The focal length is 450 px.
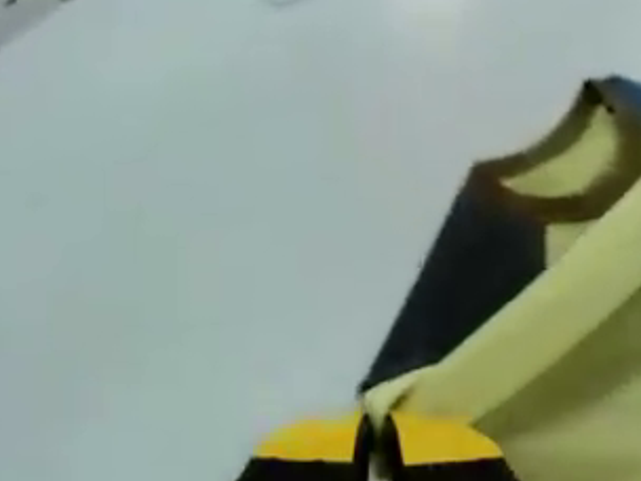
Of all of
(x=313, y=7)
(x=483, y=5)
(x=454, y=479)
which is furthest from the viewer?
(x=313, y=7)

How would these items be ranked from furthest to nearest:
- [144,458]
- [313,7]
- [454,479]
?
[313,7], [144,458], [454,479]

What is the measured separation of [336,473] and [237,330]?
0.14m

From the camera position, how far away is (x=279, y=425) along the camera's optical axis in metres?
0.19

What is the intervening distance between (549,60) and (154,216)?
307 millimetres

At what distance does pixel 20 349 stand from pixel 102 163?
6.42 inches

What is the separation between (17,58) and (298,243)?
0.73m

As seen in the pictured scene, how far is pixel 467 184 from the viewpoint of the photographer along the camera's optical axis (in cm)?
23.3

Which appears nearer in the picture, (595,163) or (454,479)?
(454,479)

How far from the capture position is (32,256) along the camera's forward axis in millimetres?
293

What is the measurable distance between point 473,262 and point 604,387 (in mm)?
88

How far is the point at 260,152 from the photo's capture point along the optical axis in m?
0.29

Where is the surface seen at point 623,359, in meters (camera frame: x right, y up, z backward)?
(0.118, -0.049, -0.144)

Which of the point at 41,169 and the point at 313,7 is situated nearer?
the point at 41,169

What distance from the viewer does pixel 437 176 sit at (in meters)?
0.25

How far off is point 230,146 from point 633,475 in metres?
0.30

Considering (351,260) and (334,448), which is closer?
(334,448)

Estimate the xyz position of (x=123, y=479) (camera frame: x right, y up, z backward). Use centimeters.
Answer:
(-10.1, -11.8, -18.4)

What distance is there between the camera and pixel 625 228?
13.6cm

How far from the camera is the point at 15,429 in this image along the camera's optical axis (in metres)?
0.21

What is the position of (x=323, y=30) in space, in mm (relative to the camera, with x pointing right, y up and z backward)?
(-1, 191, -378)

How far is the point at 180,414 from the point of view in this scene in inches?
7.84

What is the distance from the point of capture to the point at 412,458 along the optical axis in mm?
88
